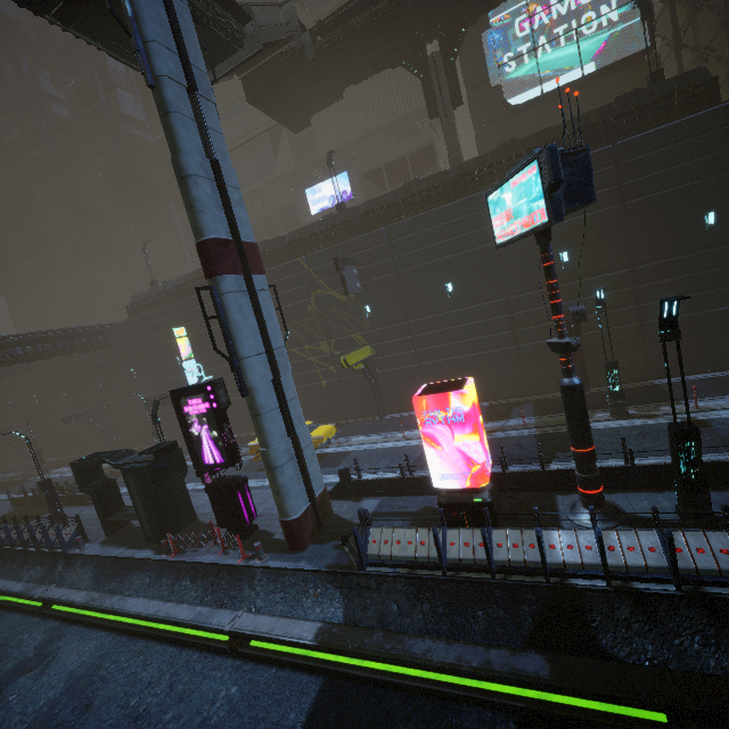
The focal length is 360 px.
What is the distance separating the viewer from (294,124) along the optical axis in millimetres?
28344

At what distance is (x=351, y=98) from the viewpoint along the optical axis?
36125mm

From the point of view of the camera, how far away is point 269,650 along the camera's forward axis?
31.3ft

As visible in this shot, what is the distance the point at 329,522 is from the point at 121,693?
275 inches

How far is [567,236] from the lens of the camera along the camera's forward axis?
19.0m

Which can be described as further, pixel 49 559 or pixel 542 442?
pixel 49 559

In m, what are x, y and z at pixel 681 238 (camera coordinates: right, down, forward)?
(15.20, -6.03, 17.47)

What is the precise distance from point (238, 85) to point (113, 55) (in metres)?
30.7

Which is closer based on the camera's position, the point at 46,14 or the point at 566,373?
the point at 566,373

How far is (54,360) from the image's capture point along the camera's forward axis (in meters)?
38.5

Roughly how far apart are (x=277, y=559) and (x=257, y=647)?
2448mm

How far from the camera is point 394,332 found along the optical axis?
23.7m

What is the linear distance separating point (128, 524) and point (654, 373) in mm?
27702

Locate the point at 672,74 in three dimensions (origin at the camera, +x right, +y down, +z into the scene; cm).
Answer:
(2819, -2652, 3334)

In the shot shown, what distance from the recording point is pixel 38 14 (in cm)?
1302

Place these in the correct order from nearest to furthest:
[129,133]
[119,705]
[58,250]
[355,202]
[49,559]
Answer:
[119,705] → [49,559] → [355,202] → [129,133] → [58,250]

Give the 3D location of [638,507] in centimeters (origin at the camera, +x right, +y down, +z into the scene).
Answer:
(753, 393, 1002)

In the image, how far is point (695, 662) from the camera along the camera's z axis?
680cm

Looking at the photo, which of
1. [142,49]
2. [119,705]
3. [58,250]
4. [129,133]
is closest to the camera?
[119,705]

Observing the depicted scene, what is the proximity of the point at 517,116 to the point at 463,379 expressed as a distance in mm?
26943

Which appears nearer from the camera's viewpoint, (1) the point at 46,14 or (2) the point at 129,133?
(1) the point at 46,14

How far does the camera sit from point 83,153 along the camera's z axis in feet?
163

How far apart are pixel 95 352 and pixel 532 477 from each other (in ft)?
133
